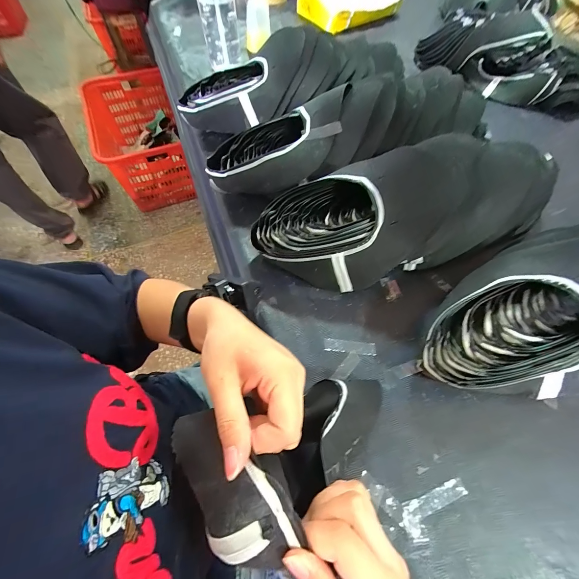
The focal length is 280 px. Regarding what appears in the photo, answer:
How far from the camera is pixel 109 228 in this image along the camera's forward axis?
142.4 centimetres

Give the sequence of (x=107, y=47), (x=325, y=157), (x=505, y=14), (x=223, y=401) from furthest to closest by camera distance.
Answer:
1. (x=107, y=47)
2. (x=505, y=14)
3. (x=325, y=157)
4. (x=223, y=401)

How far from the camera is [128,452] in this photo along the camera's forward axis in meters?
0.219

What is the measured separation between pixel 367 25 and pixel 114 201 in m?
1.367

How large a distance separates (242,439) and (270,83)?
22.27 inches

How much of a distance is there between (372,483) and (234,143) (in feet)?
1.644

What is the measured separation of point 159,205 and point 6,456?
151.6 centimetres

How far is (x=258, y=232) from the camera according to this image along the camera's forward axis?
0.377 m

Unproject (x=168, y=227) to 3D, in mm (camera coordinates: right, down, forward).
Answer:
(-635, -329, 1448)

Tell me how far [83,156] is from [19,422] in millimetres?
1952

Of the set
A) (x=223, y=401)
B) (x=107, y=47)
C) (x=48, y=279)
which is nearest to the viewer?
(x=223, y=401)

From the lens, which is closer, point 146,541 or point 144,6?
point 146,541

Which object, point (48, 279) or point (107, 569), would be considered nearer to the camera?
point (107, 569)

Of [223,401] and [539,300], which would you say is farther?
[539,300]

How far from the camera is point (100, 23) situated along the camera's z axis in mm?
1771

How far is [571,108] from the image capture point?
648 millimetres

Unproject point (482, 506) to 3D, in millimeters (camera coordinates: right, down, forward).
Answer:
(198, 223, 283)

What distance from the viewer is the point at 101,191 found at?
148.6 cm

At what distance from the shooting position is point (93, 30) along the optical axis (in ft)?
6.137

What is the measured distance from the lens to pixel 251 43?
733 mm

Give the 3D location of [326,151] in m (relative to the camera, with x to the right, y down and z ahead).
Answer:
(0.056, -0.206, 0.409)

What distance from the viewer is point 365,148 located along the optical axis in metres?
0.408

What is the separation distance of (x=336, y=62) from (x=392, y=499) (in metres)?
0.661
